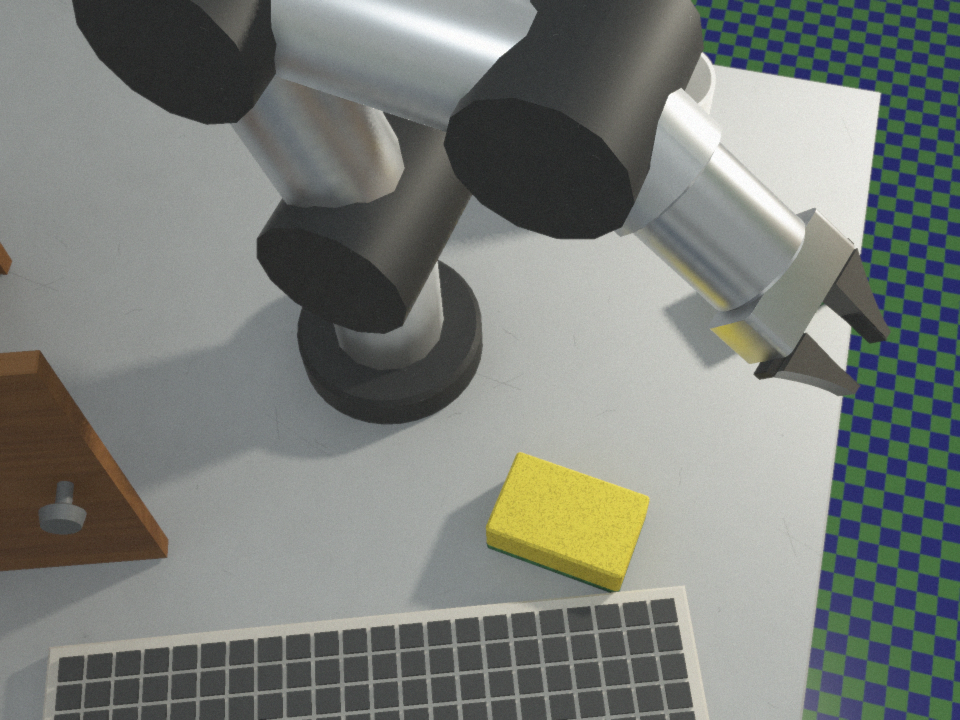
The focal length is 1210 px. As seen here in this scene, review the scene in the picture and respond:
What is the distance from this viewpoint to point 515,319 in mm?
951

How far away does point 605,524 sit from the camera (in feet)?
2.706

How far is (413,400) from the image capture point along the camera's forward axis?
34.66 inches

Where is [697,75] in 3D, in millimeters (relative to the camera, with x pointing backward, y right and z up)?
(-951, 171, 224)

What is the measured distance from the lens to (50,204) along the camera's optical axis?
1.022m

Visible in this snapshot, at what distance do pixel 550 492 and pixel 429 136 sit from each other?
25.7 centimetres

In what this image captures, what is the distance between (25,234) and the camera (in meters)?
1.007

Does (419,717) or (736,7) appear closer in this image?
(419,717)

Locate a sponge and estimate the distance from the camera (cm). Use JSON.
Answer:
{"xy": [567, 522], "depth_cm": 82.6}

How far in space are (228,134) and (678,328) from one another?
0.428m

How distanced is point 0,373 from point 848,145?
2.357 feet

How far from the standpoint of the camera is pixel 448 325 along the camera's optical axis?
0.909 metres

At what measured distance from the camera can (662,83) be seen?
62.4cm

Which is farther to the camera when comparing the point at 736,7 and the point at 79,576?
the point at 736,7

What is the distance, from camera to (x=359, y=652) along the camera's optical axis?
80.6cm

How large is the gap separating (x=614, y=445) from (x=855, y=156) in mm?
347

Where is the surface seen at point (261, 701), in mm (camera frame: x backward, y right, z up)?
(-790, -143, -223)

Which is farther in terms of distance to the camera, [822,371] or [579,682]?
[579,682]
